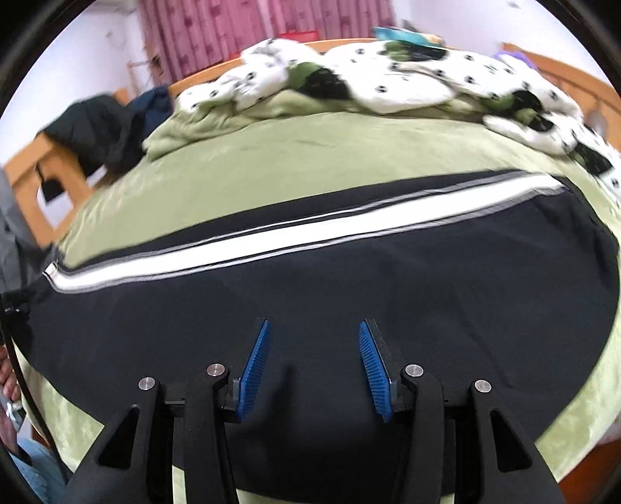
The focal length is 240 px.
Is the gap between the camera and pixel [437, 235] smaller than 9 centimetres?
no
Is the gap between the camera and pixel [414, 296] smaller than 33 centimetres?
yes
Is the gap between the camera and pixel [429, 433] smaller than 9 centimetres?
yes
Is the gap between the camera and pixel [363, 248] smaller than 43 centimetres?
yes
Is the gap between the camera and pixel [217, 133] smaller than 90 centimetres?
yes
Is the gap between the camera and pixel [468, 296] smaller than 6 centimetres?
no
Camera distance of pixel [480, 259]? No need to be exact.
~17 centimetres
How much is the distance from pixel [414, 296] to pixel [363, 248]? No need to be exact.
~6 centimetres
